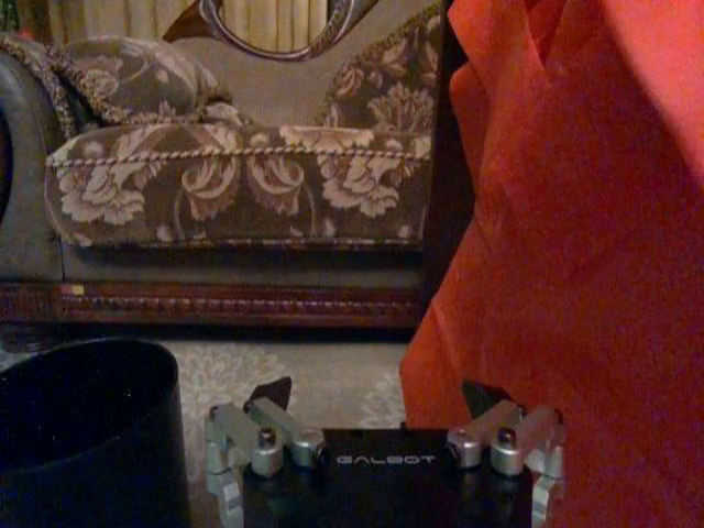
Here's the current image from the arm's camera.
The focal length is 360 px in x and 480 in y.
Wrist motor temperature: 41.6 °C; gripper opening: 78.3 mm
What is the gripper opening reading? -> 78.3 mm
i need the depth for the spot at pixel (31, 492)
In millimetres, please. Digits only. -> 335
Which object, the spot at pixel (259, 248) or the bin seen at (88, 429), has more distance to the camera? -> spot at pixel (259, 248)
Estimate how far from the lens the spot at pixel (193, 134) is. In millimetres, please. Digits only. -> 860
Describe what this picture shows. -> A robot gripper is in front of a floral-patterned sofa with carved wood trim, with a black bin on the left and a large sheet of red-orange material on the right.
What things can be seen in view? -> A floral sofa with a cushion, a black bin, red-orange material, a patterned floor covering and a gripper.
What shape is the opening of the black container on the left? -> Round or oval
